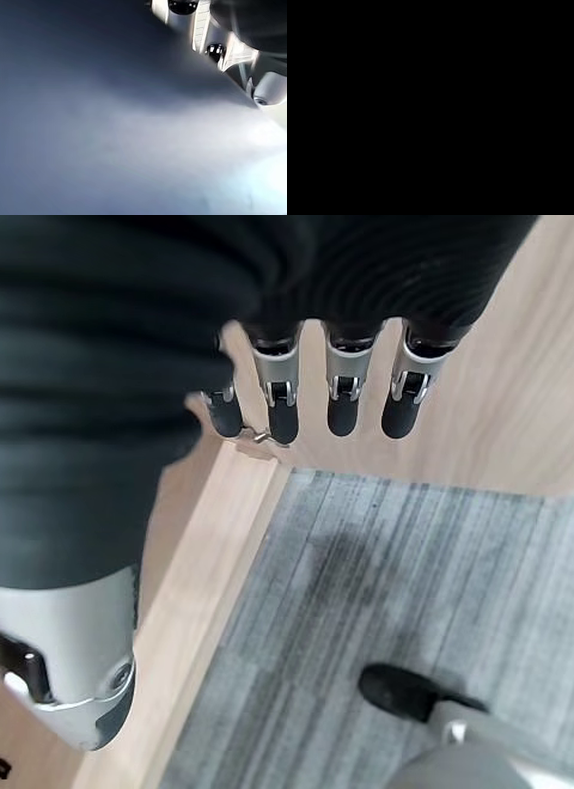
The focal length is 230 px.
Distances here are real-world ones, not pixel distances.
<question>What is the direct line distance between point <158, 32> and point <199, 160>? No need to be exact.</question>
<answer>Roughly 5 centimetres in a straight line.</answer>
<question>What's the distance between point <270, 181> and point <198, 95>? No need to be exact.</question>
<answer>roughly 7 centimetres</answer>
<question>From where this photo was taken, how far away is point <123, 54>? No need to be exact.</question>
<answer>8 centimetres or so.</answer>
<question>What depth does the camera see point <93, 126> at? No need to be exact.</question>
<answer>Point <93, 126> sits about 7 centimetres away.</answer>
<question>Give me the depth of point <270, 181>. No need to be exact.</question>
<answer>Around 12 centimetres.</answer>
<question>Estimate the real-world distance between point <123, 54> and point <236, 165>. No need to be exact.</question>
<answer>Roughly 7 centimetres.</answer>
